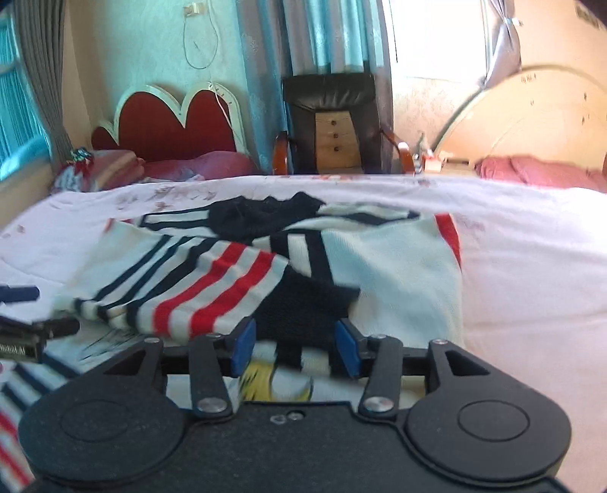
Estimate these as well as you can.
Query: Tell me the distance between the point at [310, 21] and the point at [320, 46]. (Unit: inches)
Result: ~6in
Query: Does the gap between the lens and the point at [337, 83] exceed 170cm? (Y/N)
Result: N
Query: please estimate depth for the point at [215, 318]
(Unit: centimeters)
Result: ~21cm
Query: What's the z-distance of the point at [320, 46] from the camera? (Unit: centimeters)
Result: ~113cm
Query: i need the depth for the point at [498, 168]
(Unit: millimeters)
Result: ~1160mm
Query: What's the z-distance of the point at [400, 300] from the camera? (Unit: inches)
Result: ~8in
